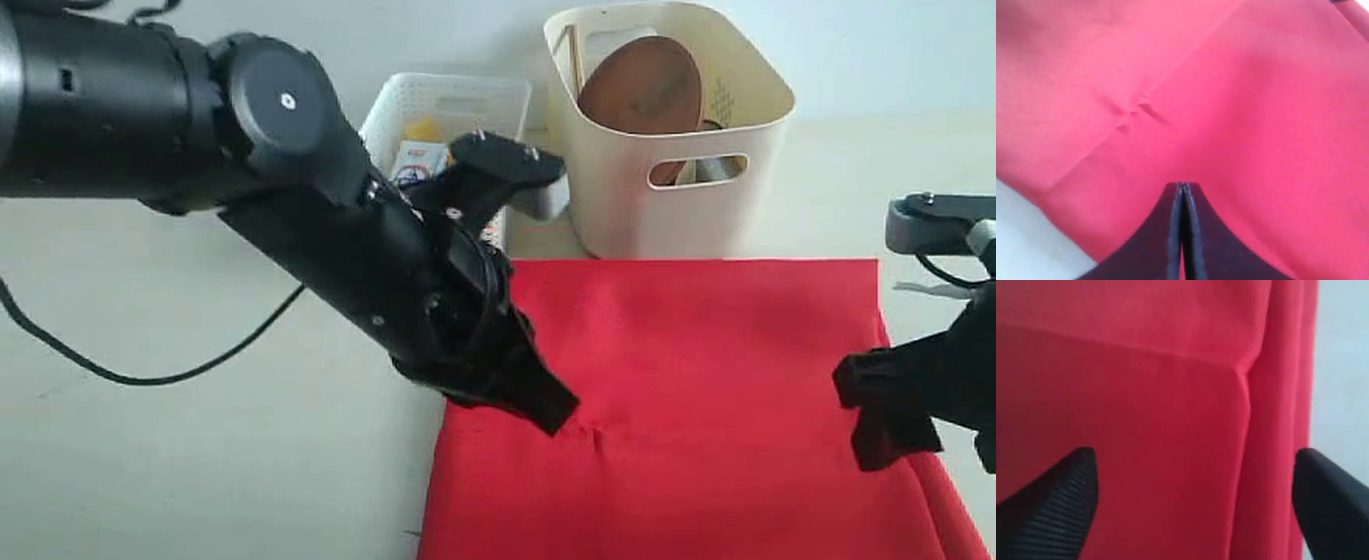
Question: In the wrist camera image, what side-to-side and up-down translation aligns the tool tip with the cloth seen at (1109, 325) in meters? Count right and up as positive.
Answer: (-0.044, 0.035)

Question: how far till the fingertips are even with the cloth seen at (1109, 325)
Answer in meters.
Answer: 0.079

